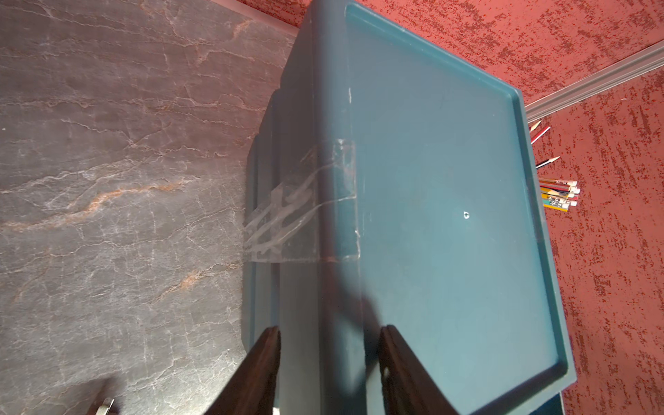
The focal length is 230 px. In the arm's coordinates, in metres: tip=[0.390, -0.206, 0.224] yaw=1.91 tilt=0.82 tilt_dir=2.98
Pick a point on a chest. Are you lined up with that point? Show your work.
Chest: at (431, 215)
Going straight down, the gripper lands at: (329, 337)
Offset right in the image ≈ 0.056 m
Offset up in the image ≈ 0.050 m
Image right, in the arm's axes = (cos(yaw), sin(yaw)) = (cos(1.91), sin(1.91)) = (-0.333, 0.943)
Image up, in the arm's axes = (-sin(yaw), cos(yaw)) = (-0.943, -0.333)
Move = offset right × image right + offset up × image up = 0.056 × (-0.333, 0.943) + 0.050 × (-0.943, -0.333) = (-0.066, 0.036) m
Goal = tip + move = (0.390, -0.206) + (-0.066, 0.036) = (0.324, -0.170) m
Distance to move = √((-0.066)² + 0.036²) = 0.075 m
Lined up (within 0.02 m)? 0.075 ≥ 0.02, so no
